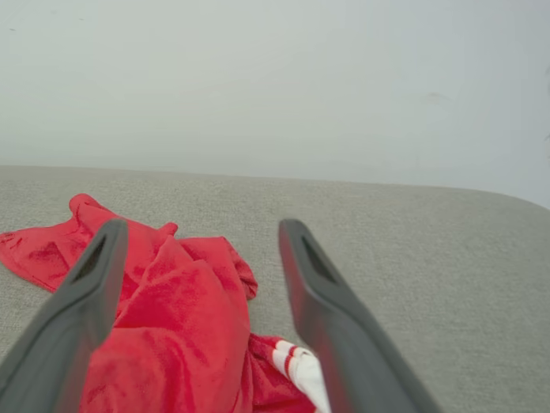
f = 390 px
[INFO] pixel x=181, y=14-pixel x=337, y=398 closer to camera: Pixel x=337, y=398
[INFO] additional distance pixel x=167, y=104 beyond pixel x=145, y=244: 316 mm
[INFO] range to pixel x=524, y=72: 612 mm
